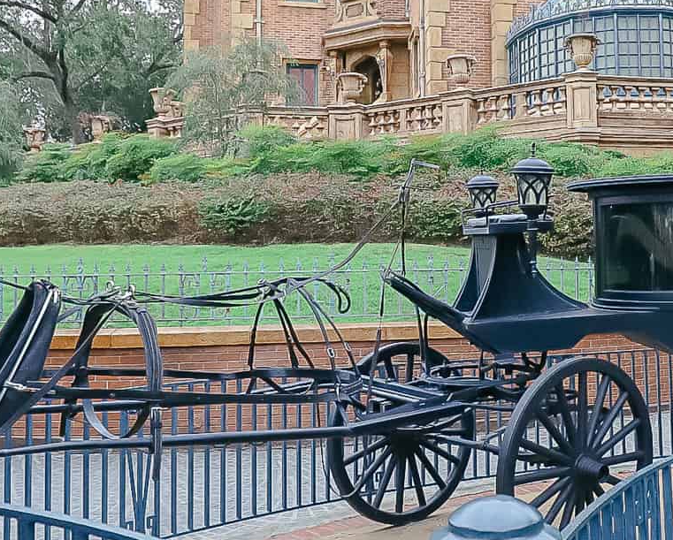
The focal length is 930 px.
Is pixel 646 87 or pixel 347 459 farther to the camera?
pixel 646 87

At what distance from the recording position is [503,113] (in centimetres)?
2073

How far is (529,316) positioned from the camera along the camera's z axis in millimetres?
5495

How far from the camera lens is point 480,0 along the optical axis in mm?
28855

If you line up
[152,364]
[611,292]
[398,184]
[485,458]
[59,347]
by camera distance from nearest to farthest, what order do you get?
1. [152,364]
2. [611,292]
3. [485,458]
4. [59,347]
5. [398,184]

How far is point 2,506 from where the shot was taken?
2246mm

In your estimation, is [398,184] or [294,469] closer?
[294,469]

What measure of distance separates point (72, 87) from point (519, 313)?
38.1m

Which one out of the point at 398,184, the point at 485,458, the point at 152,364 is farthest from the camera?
the point at 398,184

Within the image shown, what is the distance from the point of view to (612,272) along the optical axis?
615cm

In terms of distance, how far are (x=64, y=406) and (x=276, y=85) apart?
19210 millimetres

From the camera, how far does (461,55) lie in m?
23.2

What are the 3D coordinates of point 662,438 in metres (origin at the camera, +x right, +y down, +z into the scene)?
(3.37, 1.74, 9.42)

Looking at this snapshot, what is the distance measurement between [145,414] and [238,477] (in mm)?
1743

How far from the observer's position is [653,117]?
19745mm

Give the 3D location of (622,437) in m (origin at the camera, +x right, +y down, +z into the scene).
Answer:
(1.65, 0.97, 5.31)

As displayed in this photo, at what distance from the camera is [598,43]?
22.5 metres

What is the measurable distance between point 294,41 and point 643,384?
28417mm

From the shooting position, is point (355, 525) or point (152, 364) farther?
point (355, 525)

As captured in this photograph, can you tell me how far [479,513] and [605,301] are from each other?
441 centimetres

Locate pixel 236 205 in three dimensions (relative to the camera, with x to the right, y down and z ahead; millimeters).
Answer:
(-1698, -1144, 16494)

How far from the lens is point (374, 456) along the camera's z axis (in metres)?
7.28

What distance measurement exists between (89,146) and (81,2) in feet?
49.9
